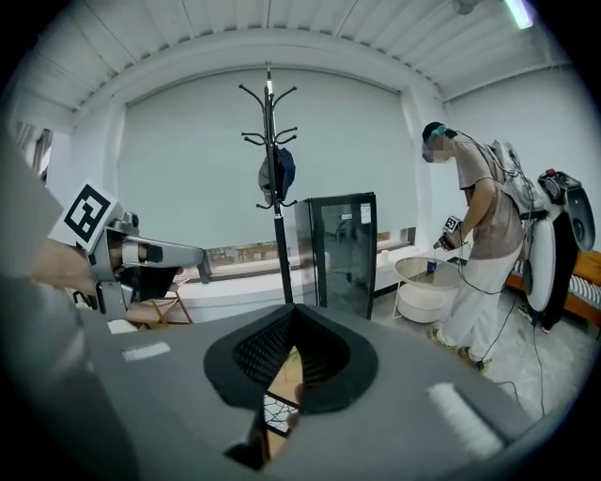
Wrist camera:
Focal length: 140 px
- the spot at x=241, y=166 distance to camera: 103.7 cm.
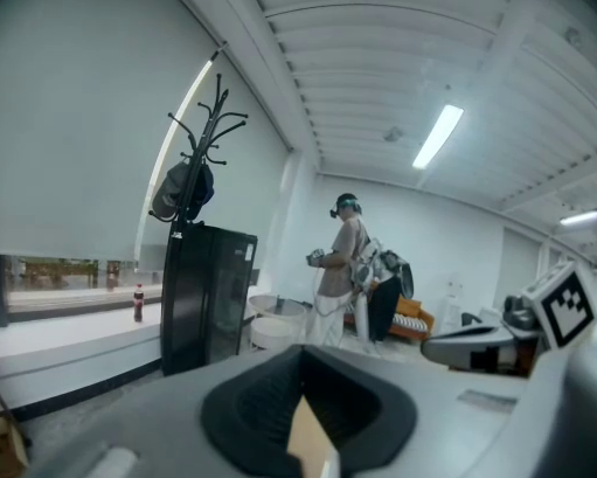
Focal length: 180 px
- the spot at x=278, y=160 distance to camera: 223.2 cm.
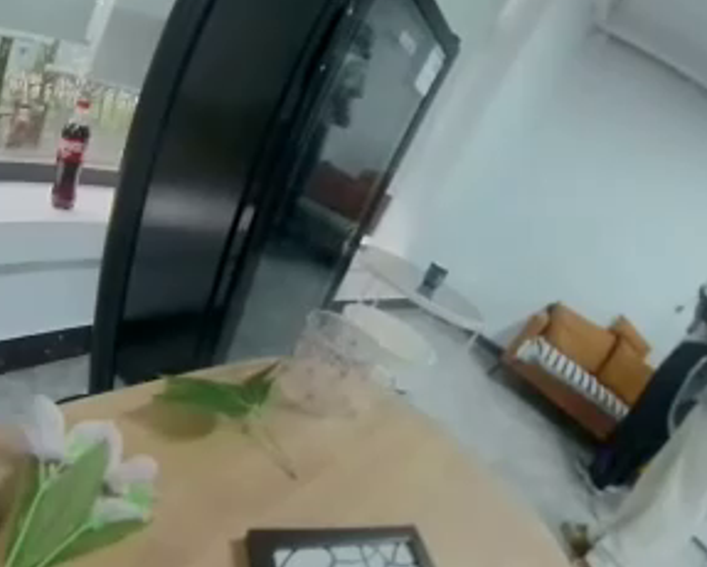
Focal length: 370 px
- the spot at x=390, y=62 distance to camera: 64.0 cm.
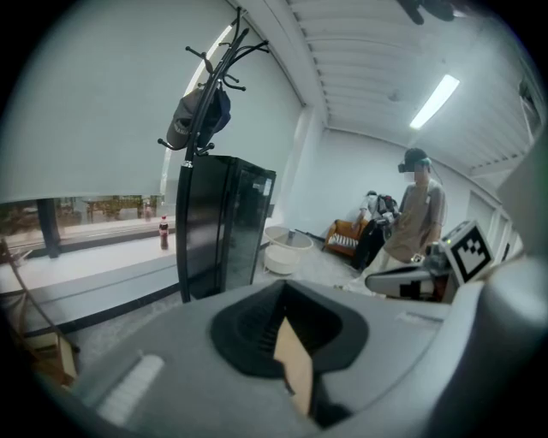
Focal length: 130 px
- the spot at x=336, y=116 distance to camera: 215.4 cm.
